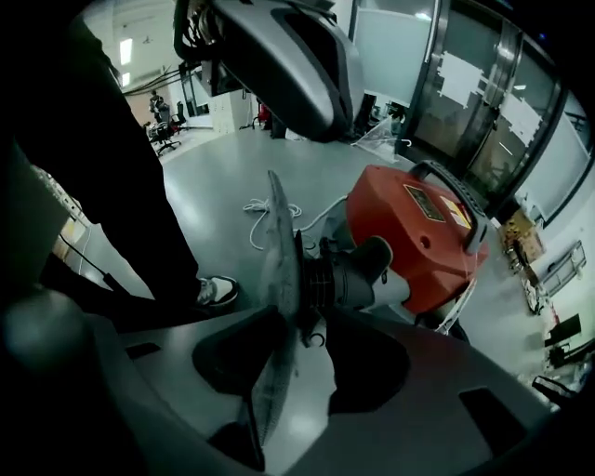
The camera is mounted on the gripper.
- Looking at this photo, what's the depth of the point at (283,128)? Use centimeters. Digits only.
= 136.0
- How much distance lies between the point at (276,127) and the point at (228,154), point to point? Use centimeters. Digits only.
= 64.0
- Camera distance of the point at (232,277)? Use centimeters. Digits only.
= 50.7
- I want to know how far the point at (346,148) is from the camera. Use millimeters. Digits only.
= 1376
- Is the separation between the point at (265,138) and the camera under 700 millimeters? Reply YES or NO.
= NO
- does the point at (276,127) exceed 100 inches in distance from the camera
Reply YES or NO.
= NO
